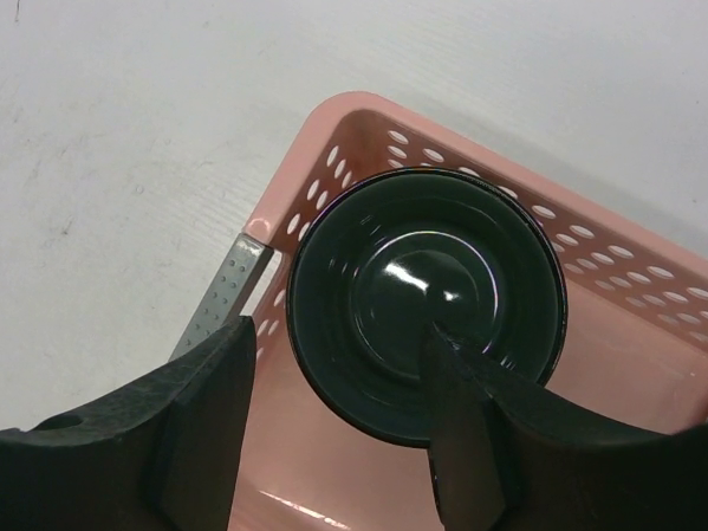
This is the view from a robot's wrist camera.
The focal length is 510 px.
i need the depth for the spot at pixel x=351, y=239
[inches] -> 6.7 in
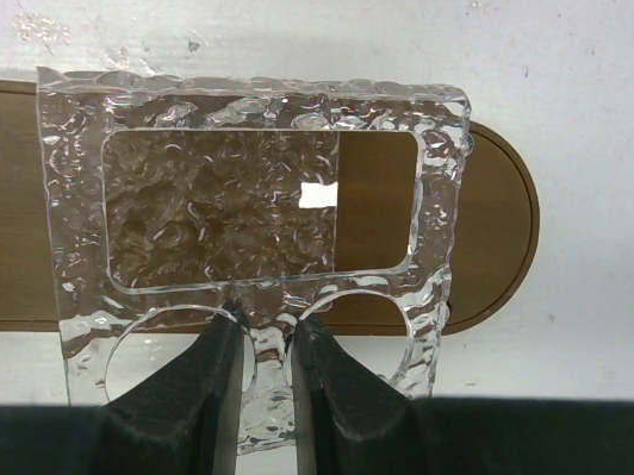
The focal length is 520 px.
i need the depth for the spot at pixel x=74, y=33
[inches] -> 8.6 in
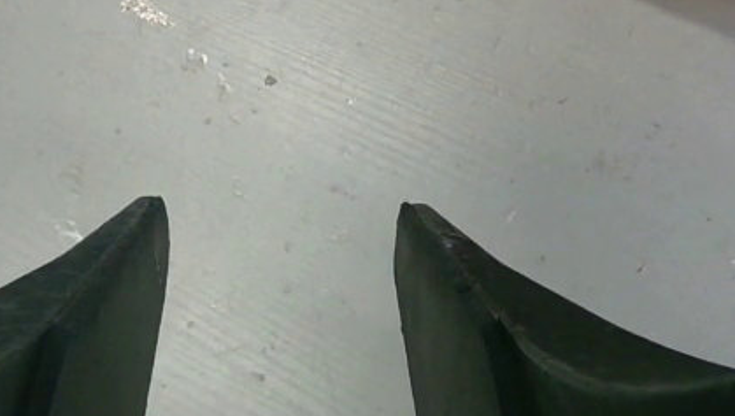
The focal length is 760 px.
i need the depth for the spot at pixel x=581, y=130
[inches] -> 12.4 in
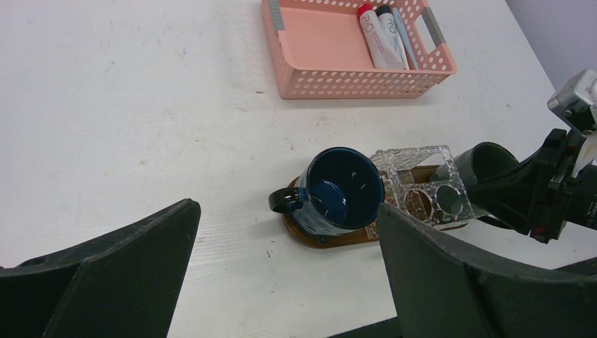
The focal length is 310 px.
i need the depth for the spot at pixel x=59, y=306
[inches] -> 2.5 in
